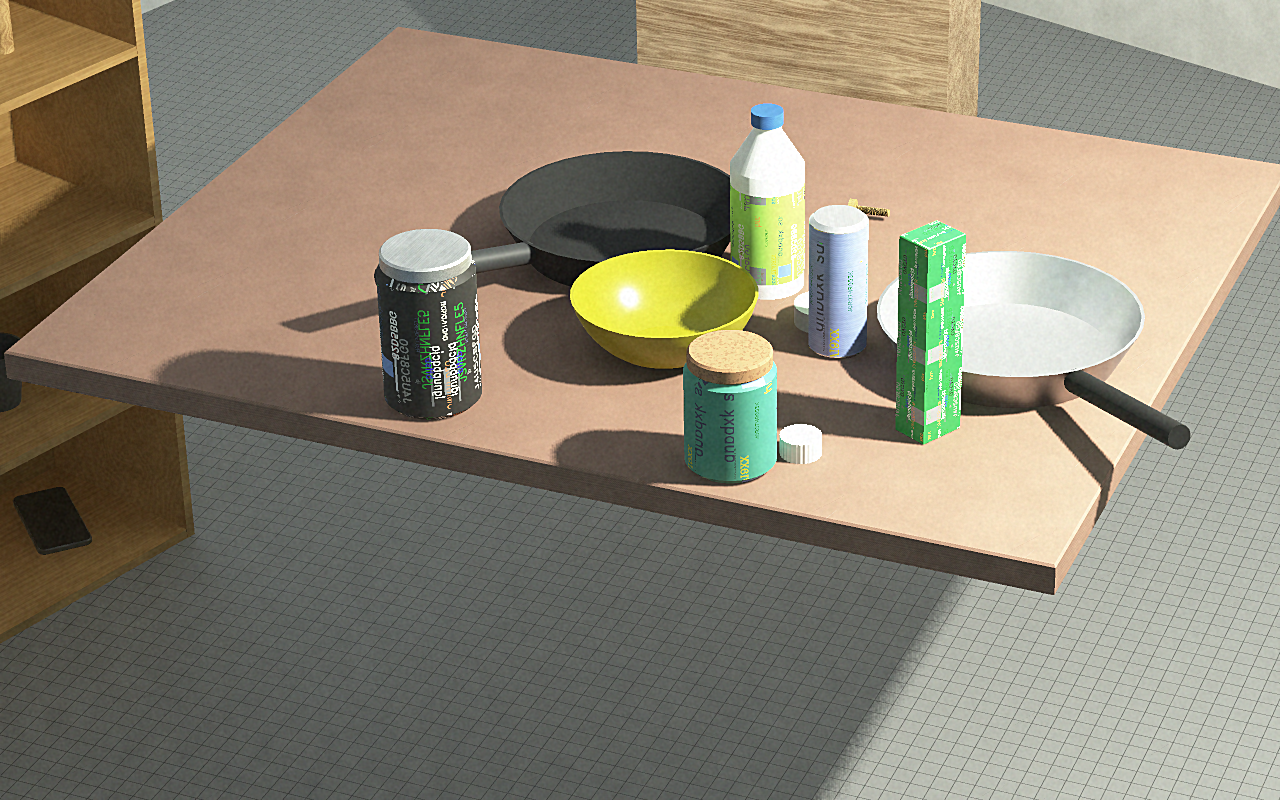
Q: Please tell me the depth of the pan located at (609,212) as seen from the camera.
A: About 3.28 metres.
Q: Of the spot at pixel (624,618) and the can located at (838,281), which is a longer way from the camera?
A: The spot at pixel (624,618).
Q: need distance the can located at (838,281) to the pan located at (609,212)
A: About 0.38 metres.
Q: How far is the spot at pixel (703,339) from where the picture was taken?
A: About 2.83 metres.
